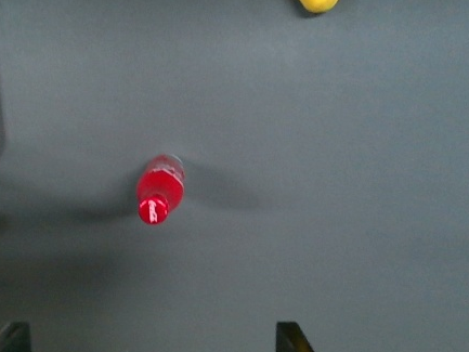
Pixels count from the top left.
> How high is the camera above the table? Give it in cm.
Approx. 56.5 centimetres
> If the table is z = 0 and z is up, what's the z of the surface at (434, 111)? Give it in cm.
Approx. 0.0 centimetres
